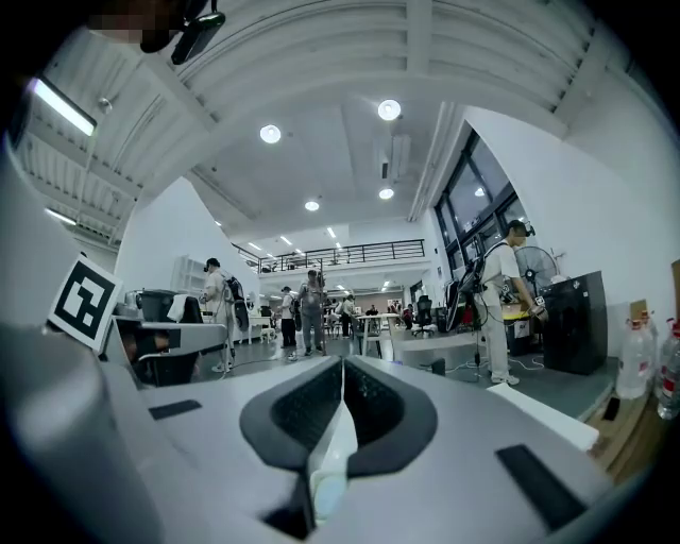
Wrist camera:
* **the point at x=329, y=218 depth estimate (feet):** 22.0
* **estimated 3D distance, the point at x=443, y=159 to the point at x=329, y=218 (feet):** 15.6
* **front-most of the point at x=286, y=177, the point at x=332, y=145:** point at x=332, y=145
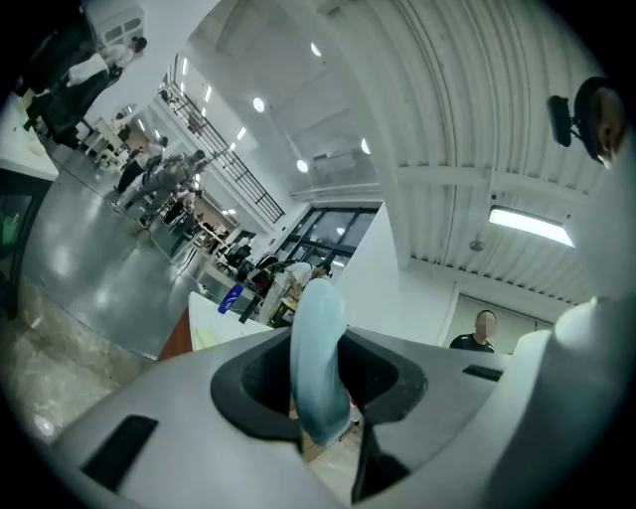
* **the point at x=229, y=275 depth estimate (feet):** 15.2
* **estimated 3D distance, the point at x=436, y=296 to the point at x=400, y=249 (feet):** 3.7
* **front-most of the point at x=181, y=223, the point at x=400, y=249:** point at x=400, y=249
